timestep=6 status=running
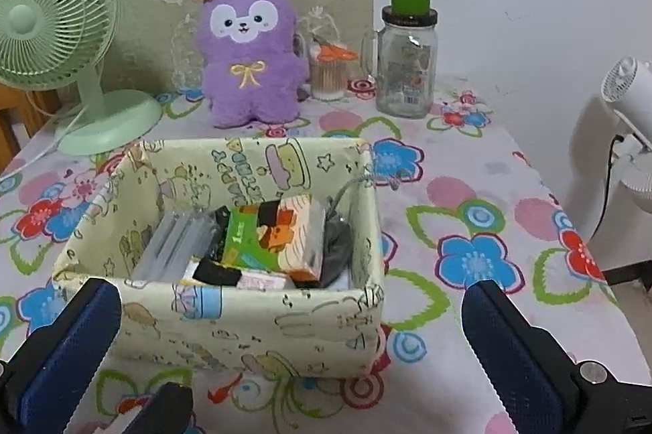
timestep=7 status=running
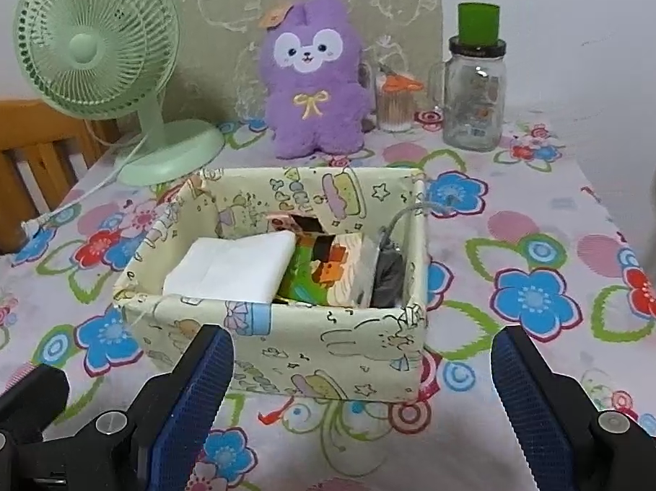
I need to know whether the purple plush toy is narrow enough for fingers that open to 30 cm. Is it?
yes

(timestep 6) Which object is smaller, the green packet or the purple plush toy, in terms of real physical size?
the green packet

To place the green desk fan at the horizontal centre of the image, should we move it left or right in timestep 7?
right

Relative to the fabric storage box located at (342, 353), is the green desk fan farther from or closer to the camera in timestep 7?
farther

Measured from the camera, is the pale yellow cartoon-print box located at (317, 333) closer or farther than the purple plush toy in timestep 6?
closer

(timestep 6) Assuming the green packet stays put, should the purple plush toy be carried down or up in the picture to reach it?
down

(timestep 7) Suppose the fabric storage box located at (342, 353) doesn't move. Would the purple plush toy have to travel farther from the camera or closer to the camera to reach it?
closer

